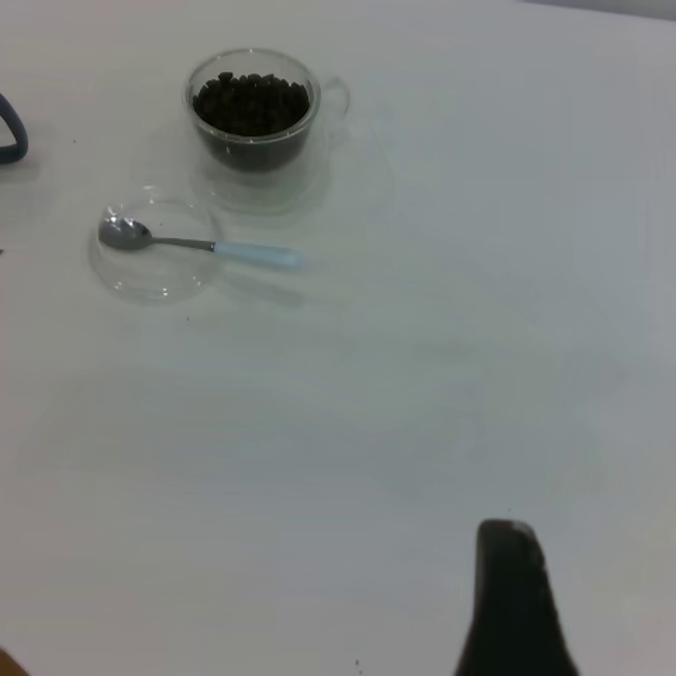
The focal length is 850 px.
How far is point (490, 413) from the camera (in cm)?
51.8
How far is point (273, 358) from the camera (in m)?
0.531
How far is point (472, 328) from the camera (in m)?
0.550
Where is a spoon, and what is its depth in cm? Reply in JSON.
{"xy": [123, 233], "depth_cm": 56.6}
